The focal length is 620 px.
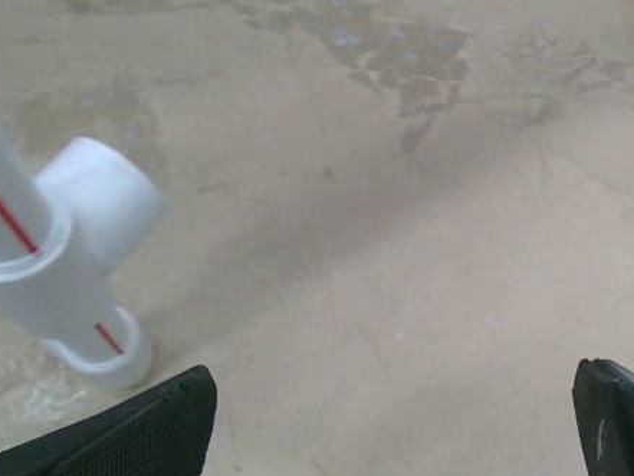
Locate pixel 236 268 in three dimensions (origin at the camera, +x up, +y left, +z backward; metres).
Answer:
(-0.018, 0.045, -0.375)

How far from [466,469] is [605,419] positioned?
8.92 inches

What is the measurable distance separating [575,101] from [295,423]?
0.994ft

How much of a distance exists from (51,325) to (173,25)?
0.893 feet

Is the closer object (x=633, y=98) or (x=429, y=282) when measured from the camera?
(x=429, y=282)

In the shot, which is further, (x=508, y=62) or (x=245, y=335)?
(x=508, y=62)

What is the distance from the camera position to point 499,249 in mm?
388

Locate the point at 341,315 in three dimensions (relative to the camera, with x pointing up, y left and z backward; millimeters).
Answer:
(-46, -15, -366)

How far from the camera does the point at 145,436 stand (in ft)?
0.381

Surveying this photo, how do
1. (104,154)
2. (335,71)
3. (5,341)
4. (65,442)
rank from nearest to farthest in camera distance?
(65,442)
(104,154)
(5,341)
(335,71)

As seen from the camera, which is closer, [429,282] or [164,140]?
[429,282]

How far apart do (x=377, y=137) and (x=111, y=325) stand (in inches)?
8.49

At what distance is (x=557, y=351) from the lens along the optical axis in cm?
36.2

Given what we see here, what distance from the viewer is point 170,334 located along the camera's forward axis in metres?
0.358

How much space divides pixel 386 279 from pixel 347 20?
0.196 metres

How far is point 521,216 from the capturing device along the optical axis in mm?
397

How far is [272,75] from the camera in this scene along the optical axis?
1.410ft

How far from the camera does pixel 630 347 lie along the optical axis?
1.195 ft

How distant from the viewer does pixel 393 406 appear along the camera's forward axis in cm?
34.6

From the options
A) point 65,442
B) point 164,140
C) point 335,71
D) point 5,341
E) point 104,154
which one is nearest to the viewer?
point 65,442

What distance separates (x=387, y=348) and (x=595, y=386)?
230 millimetres

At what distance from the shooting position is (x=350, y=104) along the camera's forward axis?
1.393 ft

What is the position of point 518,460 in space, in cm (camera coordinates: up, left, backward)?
(-12.8, -11.5, -33.5)
